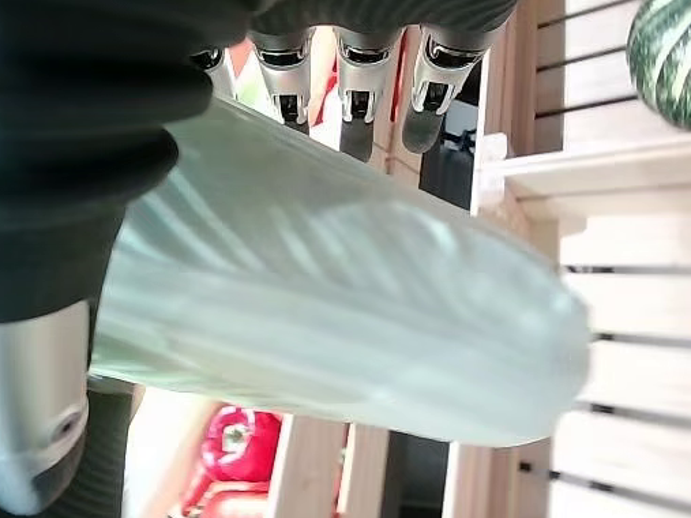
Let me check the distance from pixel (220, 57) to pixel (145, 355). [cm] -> Looks like 7 cm.
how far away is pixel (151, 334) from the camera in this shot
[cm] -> Roughly 9 cm from the viewpoint.
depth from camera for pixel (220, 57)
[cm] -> Depth: 9 cm.
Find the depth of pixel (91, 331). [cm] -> About 7 cm.
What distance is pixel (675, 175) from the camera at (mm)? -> 419 mm, roughly.
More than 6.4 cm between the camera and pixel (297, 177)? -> Yes.
